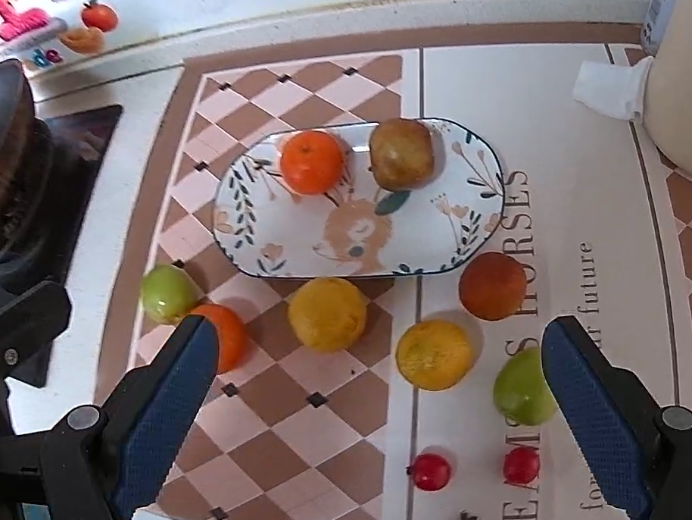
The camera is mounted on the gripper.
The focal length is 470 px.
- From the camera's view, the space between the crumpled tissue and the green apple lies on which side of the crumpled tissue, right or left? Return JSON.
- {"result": "left"}
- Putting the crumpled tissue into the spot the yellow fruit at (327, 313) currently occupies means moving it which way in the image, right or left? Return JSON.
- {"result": "left"}
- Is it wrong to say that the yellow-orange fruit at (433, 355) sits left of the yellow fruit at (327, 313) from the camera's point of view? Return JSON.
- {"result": "yes"}
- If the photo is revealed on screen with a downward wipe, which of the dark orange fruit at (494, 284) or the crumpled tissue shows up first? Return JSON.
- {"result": "the crumpled tissue"}
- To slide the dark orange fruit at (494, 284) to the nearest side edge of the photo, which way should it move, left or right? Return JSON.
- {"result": "right"}
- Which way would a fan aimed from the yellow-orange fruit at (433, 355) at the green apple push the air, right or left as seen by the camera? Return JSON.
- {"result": "left"}
